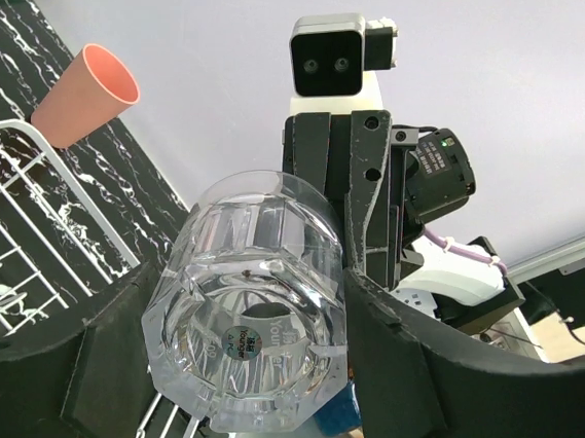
- How far are the fingers' ends from the pink cup? (Unit: centimetres) Roughly is fine.
- Around 41 cm.
